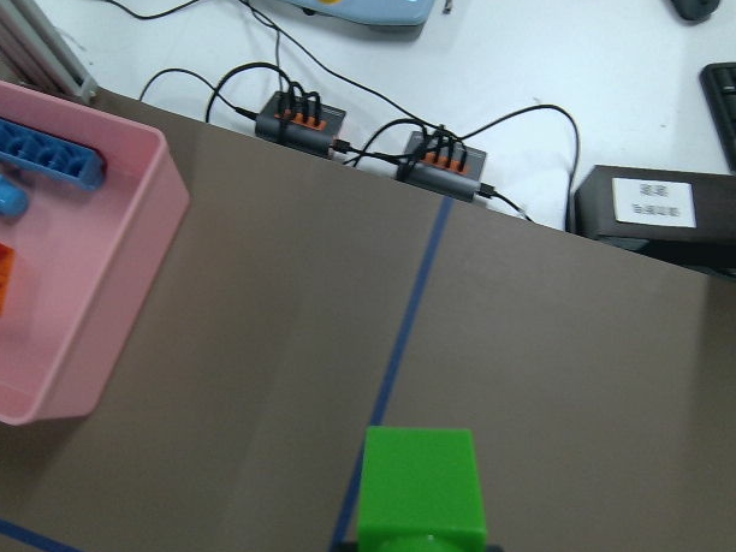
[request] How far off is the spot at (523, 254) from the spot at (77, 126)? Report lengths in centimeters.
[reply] 41.8 cm
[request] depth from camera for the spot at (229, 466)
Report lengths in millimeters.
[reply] 469 mm
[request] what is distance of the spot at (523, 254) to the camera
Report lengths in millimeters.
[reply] 523 mm
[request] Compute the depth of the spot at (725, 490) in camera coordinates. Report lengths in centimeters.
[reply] 46.2 cm
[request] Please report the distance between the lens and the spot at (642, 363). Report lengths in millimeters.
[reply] 494 mm
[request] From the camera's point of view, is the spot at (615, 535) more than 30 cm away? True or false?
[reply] True
